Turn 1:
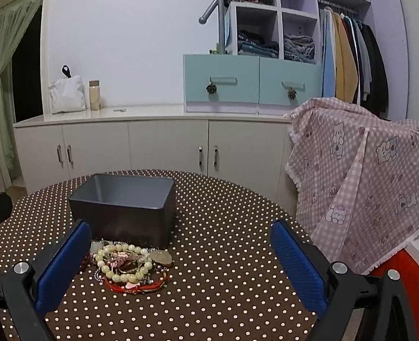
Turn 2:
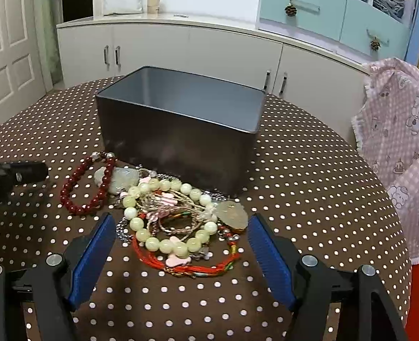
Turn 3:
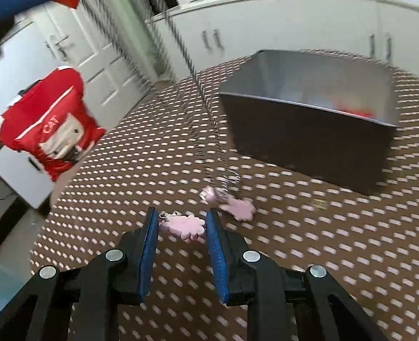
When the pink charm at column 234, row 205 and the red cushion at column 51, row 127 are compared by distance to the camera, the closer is the pink charm.
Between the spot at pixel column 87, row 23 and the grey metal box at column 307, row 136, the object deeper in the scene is the spot at pixel column 87, row 23.
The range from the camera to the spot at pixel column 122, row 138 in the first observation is 97.4 centimetres.
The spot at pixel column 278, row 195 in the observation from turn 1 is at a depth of 112.3 centimetres.
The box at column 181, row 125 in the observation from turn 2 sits 15.8 centimetres from the camera.
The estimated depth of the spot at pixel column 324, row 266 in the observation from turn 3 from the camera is 12.1 centimetres.
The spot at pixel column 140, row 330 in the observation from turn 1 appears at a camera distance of 16.5 centimetres.
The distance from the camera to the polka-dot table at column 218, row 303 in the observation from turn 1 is 20.6 centimetres.
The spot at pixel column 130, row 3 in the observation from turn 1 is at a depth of 107.5 centimetres.
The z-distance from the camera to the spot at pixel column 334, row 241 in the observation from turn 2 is 16.8 centimetres.
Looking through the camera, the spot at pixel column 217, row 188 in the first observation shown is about 45.8 centimetres away.
